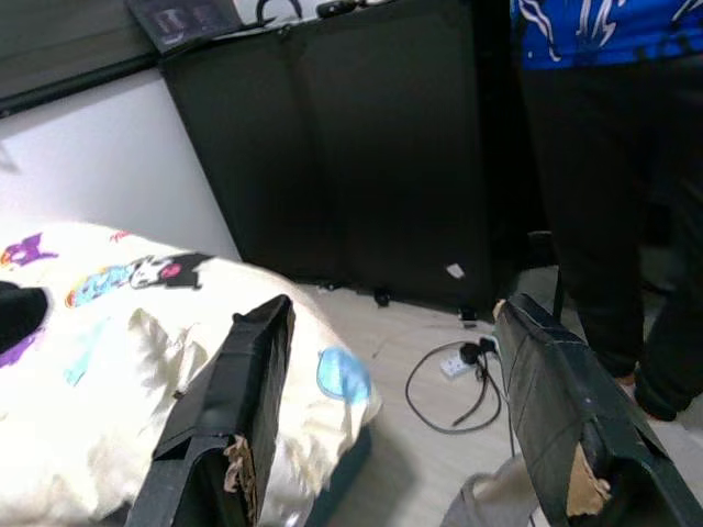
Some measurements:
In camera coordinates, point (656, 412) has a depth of 0.843 meters.
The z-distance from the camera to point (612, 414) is 0.068 meters.
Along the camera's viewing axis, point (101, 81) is 1.181 meters out.
